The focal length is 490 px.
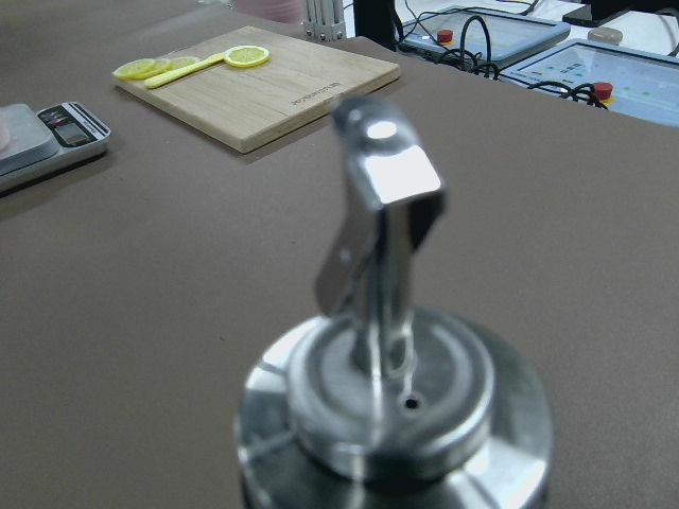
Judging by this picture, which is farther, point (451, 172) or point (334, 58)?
point (334, 58)

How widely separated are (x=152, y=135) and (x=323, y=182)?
9.29 inches

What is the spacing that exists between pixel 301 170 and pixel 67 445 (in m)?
0.29

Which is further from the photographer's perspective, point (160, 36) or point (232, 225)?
point (160, 36)

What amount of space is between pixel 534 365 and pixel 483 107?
0.34m

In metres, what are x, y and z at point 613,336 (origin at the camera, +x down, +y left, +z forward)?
(0.049, -0.159, 0.285)

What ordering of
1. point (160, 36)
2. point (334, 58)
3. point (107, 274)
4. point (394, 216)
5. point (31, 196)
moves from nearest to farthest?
point (394, 216) < point (107, 274) < point (31, 196) < point (334, 58) < point (160, 36)

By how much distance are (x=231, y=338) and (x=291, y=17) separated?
0.94m

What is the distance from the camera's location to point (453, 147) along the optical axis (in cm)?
46.7

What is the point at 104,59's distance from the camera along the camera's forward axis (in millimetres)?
783

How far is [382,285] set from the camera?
13.3 centimetres

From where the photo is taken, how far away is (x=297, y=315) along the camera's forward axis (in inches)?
12.64

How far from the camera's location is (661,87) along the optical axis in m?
0.68

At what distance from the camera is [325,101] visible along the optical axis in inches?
21.33

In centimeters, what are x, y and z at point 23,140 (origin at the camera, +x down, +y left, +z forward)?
(-11.2, 31.4, 48.5)

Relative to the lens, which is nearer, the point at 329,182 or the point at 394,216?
the point at 394,216

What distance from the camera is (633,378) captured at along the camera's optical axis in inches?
10.36

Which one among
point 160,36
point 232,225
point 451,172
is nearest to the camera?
point 232,225

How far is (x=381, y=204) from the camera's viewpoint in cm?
11.9

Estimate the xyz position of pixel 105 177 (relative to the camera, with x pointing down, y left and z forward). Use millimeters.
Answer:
(-75, 234, 488)

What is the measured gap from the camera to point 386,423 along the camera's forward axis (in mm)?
135

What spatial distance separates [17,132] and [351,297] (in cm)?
50.7
